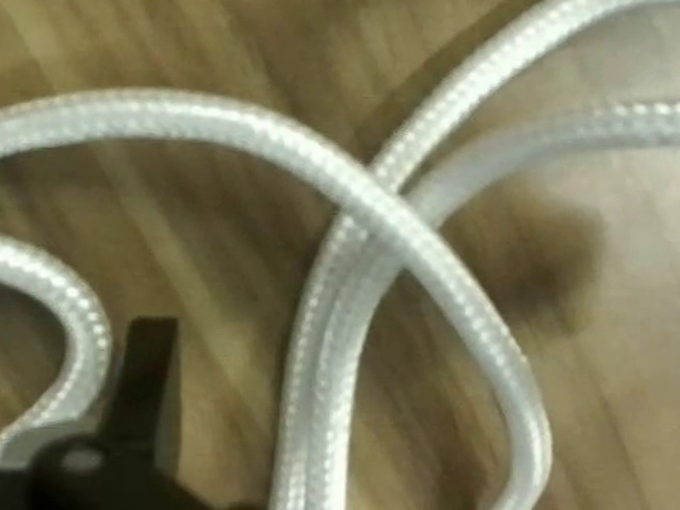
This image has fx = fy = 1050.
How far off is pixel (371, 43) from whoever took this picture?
0.160 m
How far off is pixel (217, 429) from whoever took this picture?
0.176 m
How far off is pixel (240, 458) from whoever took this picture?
0.178 m
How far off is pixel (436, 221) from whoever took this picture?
0.162 m
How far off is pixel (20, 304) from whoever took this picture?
0.160 m
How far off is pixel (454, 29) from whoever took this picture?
0.162 m
